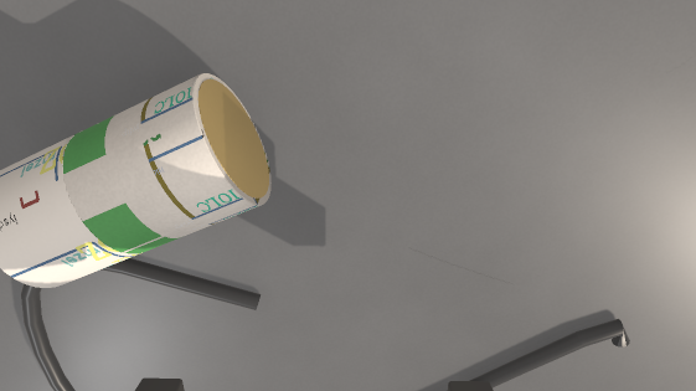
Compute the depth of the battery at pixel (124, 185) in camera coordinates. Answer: ~0.105 m
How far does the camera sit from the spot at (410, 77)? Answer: ~0.126 m
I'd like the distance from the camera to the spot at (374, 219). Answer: ~0.145 m
